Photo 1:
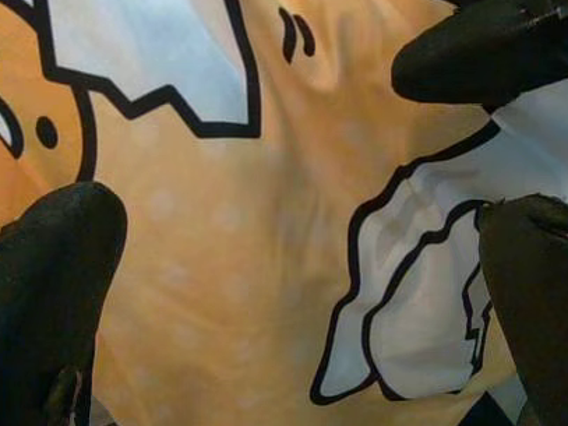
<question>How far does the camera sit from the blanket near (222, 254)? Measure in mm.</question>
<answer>The range from the camera to the blanket near (222, 254) is 226 mm.</answer>
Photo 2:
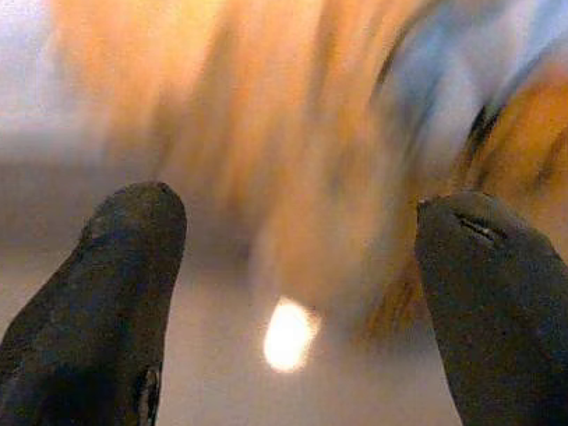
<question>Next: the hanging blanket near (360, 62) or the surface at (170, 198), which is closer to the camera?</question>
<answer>Weighing the hanging blanket near (360, 62) against the surface at (170, 198) for camera distance, the nearer is the surface at (170, 198).</answer>
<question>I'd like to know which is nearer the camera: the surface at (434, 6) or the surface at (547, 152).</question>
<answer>When the surface at (434, 6) and the surface at (547, 152) are compared by distance to the camera, the closer is the surface at (434, 6).</answer>
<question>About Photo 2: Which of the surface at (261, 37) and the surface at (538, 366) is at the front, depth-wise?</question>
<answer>Depth-wise, of the surface at (261, 37) and the surface at (538, 366), the nearer is the surface at (538, 366).</answer>
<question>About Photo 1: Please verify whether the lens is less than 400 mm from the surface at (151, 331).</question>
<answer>yes</answer>
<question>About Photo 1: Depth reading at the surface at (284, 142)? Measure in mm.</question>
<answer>The depth of the surface at (284, 142) is 227 mm.</answer>
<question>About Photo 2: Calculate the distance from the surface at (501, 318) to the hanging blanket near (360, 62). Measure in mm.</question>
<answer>Taking depth into account, the surface at (501, 318) and the hanging blanket near (360, 62) are 267 mm apart.</answer>
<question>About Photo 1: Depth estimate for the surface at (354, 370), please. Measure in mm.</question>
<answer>Along the camera's viewing axis, the surface at (354, 370) is 282 mm out.</answer>
